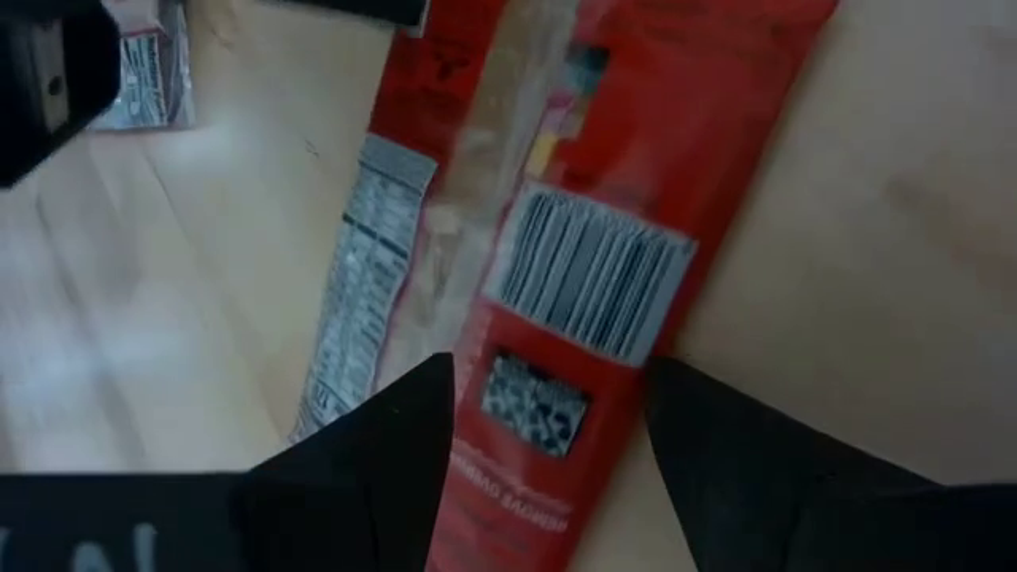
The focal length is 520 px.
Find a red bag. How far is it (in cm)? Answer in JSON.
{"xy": [665, 102], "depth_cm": 10.1}
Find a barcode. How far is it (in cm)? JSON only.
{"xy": [588, 272], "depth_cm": 10.9}
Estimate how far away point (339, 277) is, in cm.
16.1
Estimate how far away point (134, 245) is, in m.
0.25
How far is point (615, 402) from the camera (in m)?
0.11
